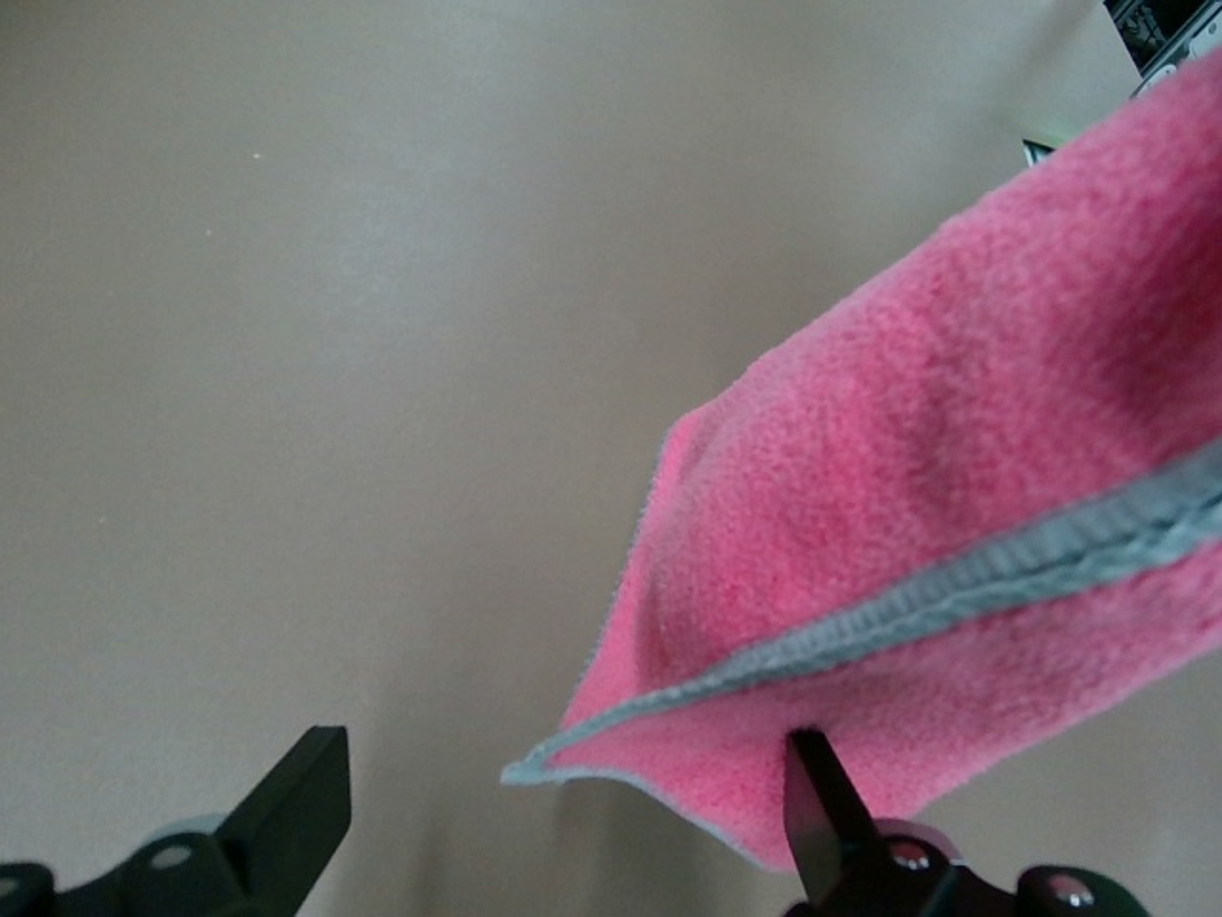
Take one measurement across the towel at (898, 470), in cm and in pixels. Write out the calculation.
Physical size ≈ 9.1 cm
Endpoints: (805, 328), (1065, 726)
Size in pixels = √((1065 − 805)² + (726 − 328)²) = 475 px
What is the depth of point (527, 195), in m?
0.50
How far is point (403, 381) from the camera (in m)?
0.39
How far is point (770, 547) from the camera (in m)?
0.15
